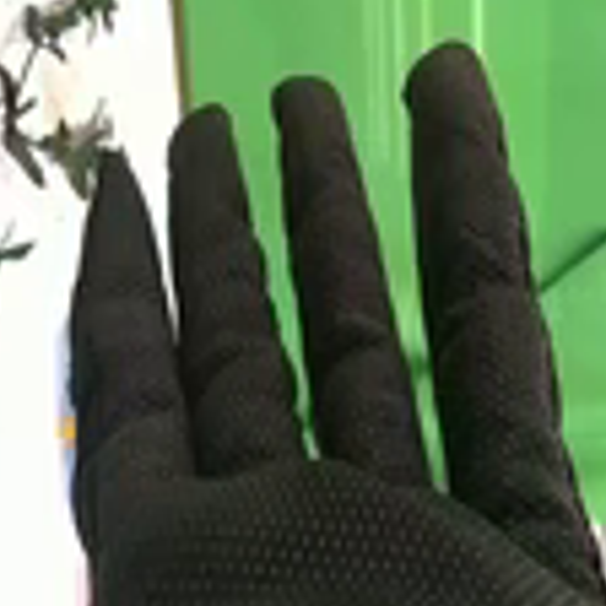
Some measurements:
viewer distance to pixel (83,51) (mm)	283
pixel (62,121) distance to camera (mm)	257
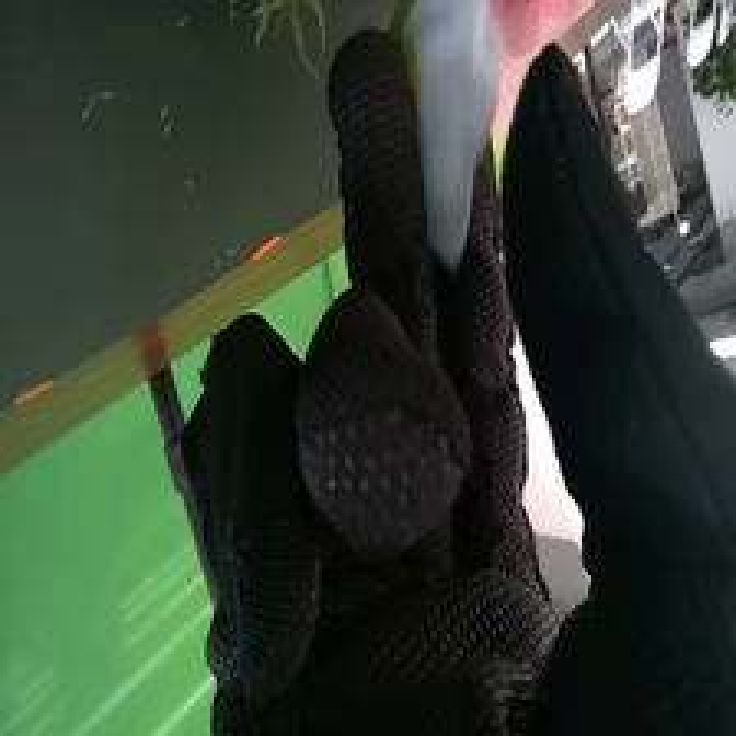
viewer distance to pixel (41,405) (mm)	244
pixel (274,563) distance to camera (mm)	70
